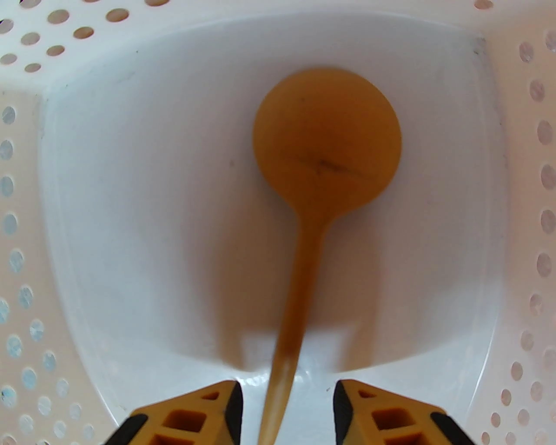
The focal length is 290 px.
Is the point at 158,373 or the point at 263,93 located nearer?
the point at 263,93

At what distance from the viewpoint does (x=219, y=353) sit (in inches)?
3.86

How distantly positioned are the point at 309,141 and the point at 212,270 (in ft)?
0.162

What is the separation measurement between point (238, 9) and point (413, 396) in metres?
0.160

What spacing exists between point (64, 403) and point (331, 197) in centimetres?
14.0

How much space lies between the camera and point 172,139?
0.083 m

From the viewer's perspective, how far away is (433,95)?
0.252ft

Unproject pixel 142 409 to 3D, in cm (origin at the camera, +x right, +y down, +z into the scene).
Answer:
(-3.8, 4.7, 6.3)

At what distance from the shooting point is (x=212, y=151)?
3.29 inches

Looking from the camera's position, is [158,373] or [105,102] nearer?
[105,102]

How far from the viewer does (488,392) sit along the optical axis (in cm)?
9.4

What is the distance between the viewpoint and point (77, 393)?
94 millimetres

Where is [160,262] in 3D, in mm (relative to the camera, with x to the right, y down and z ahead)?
(-40, 8, 91)

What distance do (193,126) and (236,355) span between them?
79mm

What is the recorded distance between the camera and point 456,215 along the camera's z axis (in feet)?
0.279

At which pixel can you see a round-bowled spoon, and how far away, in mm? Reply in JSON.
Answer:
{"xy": [325, 144], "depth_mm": 76}

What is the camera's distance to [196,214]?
88 millimetres
